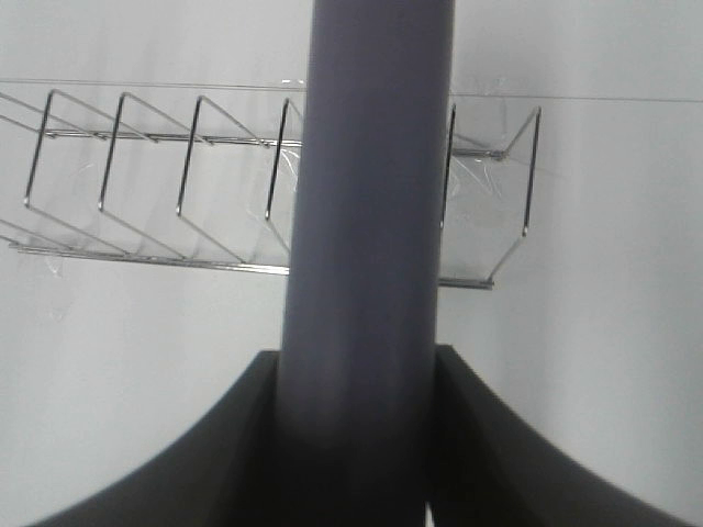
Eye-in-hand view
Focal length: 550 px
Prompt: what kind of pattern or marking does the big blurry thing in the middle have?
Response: none, it looks plain and smooth

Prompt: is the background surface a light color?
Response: yes, it's a pale whitish grey.

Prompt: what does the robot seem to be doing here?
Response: it seems to be moving a long dark object over or toward a wire rack.

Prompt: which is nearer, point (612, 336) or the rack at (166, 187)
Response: point (612, 336)

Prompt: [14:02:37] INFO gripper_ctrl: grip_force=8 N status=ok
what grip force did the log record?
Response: 8 N

